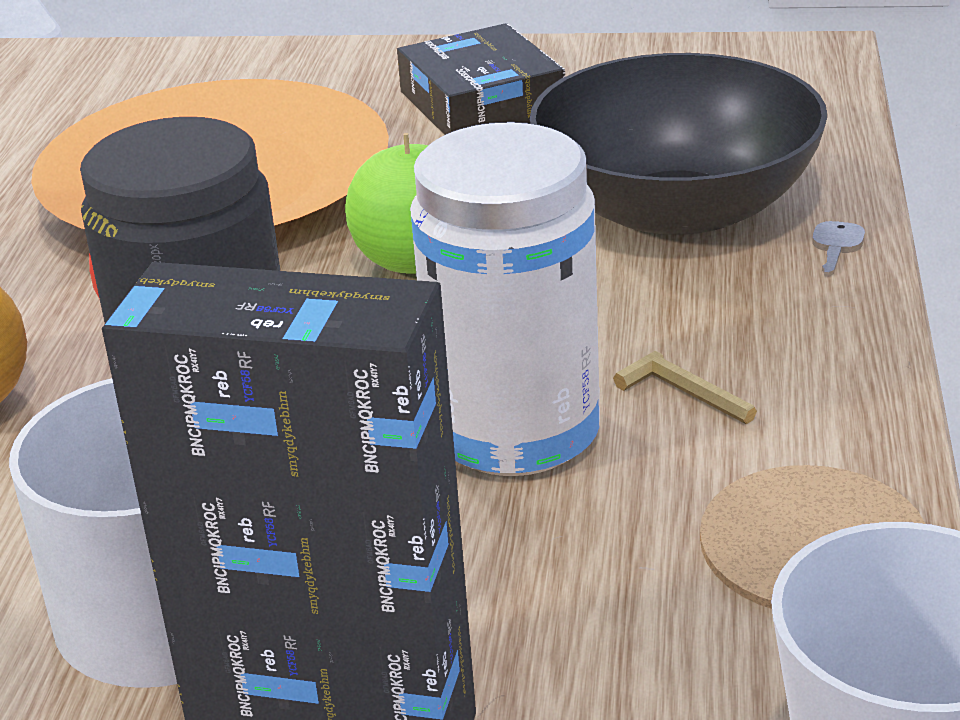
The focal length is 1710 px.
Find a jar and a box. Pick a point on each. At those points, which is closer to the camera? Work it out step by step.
Jar: at (513, 292), depth ≈ 64.8 cm
Box: at (297, 491), depth ≈ 50.3 cm
Depths: 50.3 < 64.8
Closer: box
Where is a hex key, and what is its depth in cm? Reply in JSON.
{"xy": [685, 384], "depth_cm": 74.2}
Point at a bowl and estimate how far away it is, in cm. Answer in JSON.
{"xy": [685, 137], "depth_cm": 92.4}
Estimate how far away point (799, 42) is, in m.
1.054
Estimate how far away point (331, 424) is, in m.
0.486
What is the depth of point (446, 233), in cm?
64.5
